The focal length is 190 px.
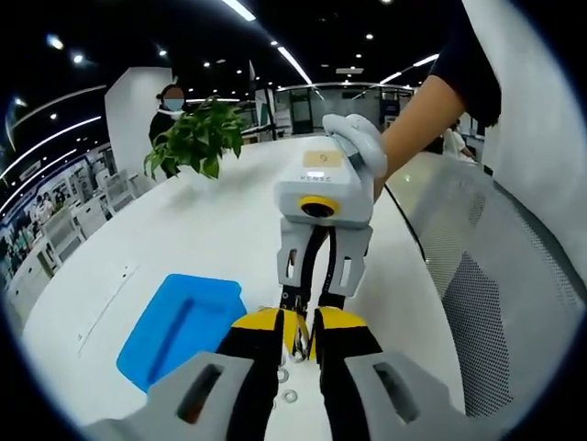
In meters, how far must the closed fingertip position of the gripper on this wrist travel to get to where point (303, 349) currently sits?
0.067

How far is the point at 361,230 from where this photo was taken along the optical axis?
0.530 ft

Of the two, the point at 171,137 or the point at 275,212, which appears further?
the point at 171,137

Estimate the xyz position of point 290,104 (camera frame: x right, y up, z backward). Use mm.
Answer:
(-228, 3567, -5160)

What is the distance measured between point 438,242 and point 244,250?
376 mm

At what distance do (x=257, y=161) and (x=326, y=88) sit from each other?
536.9cm

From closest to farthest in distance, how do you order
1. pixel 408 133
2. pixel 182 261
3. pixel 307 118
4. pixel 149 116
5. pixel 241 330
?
pixel 241 330 < pixel 408 133 < pixel 182 261 < pixel 149 116 < pixel 307 118

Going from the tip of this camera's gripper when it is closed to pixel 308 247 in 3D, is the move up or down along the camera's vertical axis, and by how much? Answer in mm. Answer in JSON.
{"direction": "up", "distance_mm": 35}

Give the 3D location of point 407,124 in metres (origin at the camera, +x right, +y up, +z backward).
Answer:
(0.139, 0.122, -0.194)

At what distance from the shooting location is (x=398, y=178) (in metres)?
2.903

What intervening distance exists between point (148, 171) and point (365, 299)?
73.0cm

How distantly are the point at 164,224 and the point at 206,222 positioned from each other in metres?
0.169

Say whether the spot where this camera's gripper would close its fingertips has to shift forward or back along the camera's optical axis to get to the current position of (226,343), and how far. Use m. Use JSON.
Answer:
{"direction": "back", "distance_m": 0.051}

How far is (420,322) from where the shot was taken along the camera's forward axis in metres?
0.180

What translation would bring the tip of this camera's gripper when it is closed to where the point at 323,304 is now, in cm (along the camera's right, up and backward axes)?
(1.8, -1.2, -3.8)

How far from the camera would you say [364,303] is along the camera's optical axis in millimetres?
225

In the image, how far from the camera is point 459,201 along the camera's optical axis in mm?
265

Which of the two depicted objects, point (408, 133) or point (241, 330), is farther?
point (408, 133)

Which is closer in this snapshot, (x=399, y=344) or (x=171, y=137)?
(x=399, y=344)

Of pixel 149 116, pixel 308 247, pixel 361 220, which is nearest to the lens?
pixel 361 220

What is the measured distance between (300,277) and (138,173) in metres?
3.266

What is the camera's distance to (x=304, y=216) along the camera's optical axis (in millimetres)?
153

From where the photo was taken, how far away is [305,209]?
132 millimetres

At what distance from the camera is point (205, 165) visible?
56.6 cm

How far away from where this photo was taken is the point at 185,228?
0.452 m

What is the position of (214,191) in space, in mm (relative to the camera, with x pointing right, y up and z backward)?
(-310, 110, -667)

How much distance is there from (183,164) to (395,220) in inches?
24.58
